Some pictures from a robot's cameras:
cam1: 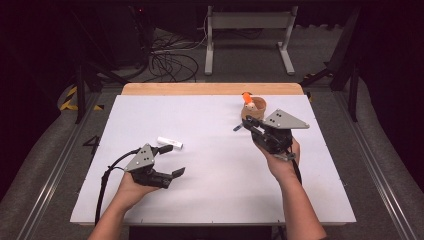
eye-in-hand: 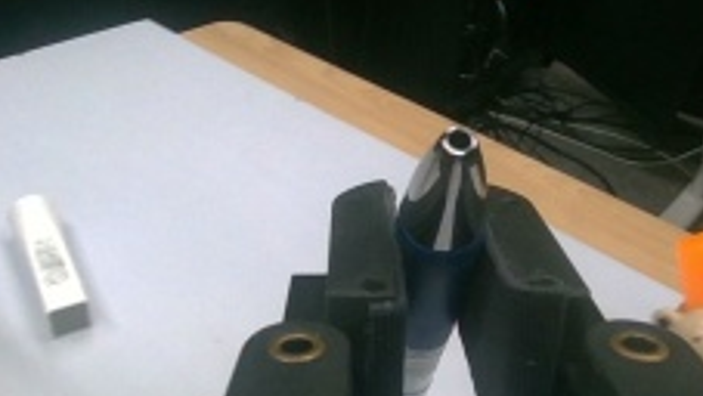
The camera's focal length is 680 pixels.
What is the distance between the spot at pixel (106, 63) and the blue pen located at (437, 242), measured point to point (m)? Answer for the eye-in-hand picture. 0.531
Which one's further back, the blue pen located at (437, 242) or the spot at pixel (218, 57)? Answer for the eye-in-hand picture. spot at pixel (218, 57)
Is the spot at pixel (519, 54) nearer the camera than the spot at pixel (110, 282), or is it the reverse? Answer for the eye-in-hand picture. spot at pixel (110, 282)
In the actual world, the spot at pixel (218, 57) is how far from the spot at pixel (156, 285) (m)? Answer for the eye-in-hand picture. 0.320
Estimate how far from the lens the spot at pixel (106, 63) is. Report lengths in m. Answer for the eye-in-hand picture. 0.558
